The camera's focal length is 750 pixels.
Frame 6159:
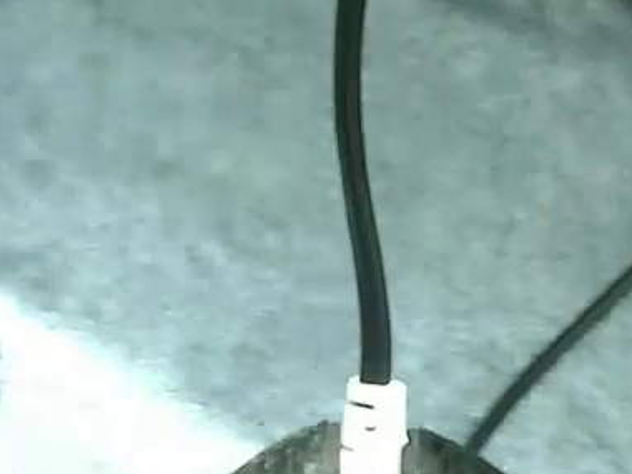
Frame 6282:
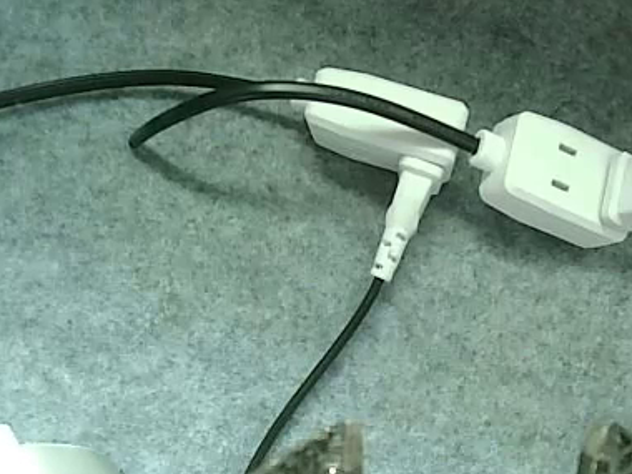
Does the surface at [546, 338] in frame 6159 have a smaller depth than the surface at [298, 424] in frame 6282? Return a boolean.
True
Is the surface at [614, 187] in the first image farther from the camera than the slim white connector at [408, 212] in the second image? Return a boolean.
False
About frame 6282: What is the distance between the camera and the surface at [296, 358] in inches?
9.5
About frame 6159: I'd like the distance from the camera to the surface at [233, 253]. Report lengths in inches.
6.3
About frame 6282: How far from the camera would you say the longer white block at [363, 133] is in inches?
9.2
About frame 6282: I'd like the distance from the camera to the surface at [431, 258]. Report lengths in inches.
9.8
